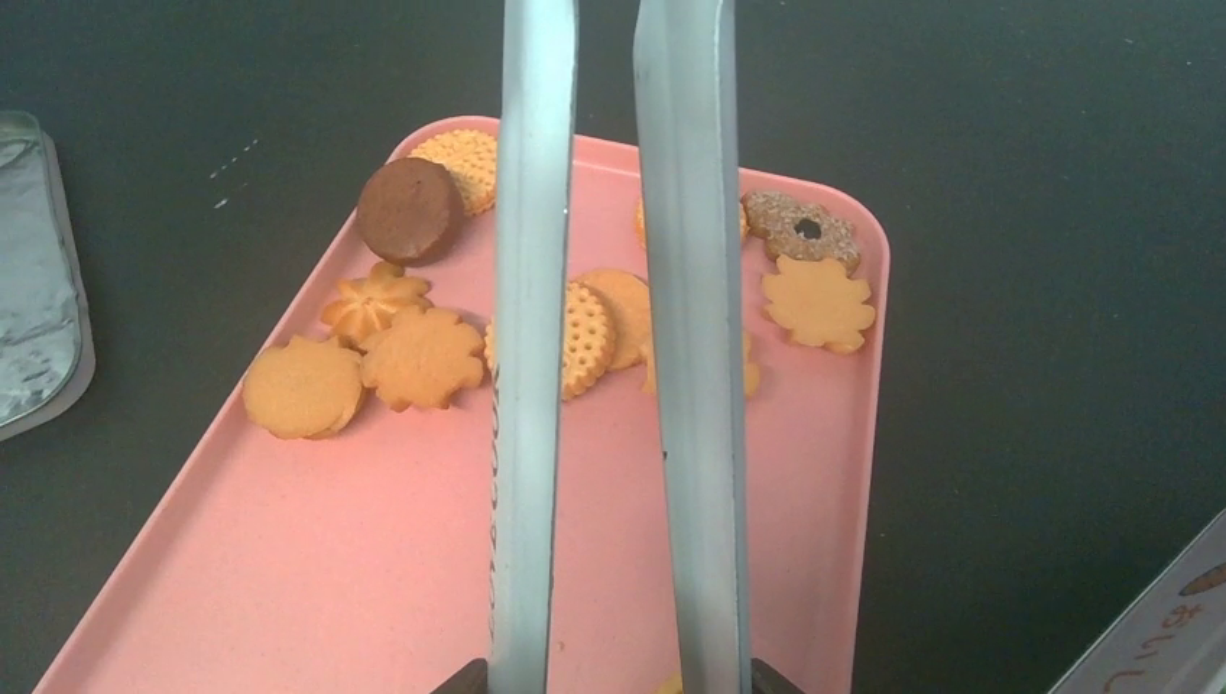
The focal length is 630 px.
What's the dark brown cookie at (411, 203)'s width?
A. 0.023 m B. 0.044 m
B
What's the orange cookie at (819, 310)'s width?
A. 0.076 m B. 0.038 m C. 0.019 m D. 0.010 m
B
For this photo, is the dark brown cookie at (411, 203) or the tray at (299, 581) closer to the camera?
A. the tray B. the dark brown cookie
A
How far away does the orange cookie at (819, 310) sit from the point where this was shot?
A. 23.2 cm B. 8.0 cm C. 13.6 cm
A
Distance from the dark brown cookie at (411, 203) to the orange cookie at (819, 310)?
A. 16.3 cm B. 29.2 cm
A
